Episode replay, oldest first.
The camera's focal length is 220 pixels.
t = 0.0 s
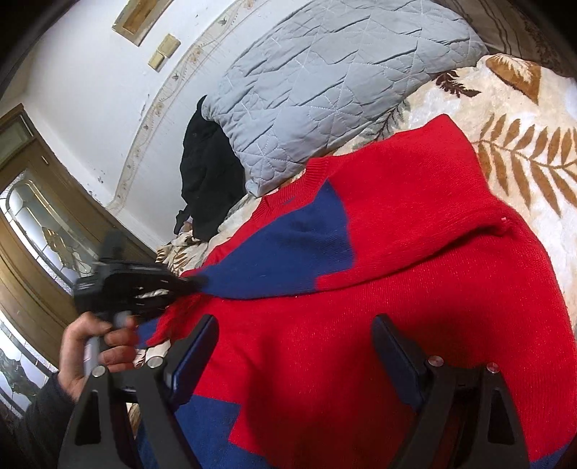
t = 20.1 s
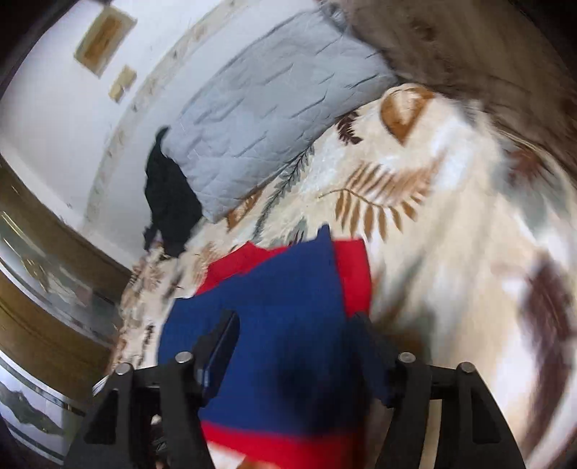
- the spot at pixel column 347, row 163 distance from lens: 0.317 metres
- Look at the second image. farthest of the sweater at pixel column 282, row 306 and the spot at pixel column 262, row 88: The spot at pixel column 262, row 88
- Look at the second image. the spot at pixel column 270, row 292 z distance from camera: 0.253 metres
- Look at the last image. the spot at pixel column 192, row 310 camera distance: 0.362 metres
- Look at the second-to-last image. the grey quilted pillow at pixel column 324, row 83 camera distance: 0.267 metres
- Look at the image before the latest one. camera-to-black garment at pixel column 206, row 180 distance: 0.535 metres
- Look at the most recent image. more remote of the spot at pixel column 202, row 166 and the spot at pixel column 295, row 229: The spot at pixel column 202, row 166
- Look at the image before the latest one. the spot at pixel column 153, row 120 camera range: 0.731 metres
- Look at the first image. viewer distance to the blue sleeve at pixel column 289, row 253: 0.195 metres
